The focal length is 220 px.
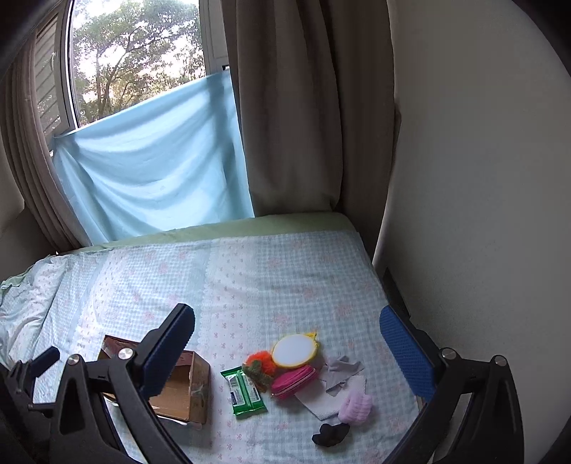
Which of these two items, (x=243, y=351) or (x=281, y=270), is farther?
(x=281, y=270)

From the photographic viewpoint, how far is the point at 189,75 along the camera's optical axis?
703mm

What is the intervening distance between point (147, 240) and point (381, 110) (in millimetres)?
1081

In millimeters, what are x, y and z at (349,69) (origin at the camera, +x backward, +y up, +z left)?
(-533, 578, -210)

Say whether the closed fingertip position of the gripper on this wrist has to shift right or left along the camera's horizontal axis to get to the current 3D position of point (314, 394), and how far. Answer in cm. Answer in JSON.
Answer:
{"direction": "right", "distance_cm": 6.1}

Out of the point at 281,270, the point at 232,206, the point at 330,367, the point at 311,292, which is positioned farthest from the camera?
the point at 232,206

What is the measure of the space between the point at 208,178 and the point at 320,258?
68.6 centimetres

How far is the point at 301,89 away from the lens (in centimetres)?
56.1

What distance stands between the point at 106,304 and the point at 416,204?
1.172 metres

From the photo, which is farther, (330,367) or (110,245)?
(110,245)

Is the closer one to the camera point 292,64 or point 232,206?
point 292,64

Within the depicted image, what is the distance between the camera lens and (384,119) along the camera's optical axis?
23.91 inches

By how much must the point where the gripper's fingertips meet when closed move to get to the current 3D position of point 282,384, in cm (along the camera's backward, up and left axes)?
(-24.6, -24.5, 0.9)

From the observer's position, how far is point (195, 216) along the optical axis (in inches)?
44.07

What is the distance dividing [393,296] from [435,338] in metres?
0.302

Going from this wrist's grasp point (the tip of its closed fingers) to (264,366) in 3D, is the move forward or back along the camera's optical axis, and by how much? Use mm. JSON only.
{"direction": "forward", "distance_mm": 285}

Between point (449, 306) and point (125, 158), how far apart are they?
1.464m

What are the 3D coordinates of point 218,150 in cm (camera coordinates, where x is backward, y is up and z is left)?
(-91.9, 43.1, 31.2)

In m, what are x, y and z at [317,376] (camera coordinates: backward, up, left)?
(-0.424, -0.296, -0.071)

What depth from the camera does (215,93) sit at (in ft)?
2.443

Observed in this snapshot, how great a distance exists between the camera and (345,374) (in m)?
0.416

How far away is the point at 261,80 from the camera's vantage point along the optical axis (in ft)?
1.866

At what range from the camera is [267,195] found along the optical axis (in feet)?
2.828

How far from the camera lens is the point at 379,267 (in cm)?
94.5

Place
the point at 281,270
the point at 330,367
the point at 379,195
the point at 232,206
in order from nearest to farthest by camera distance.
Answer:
1. the point at 330,367
2. the point at 281,270
3. the point at 379,195
4. the point at 232,206

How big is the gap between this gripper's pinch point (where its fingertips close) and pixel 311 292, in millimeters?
490

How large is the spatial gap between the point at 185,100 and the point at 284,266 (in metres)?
0.827
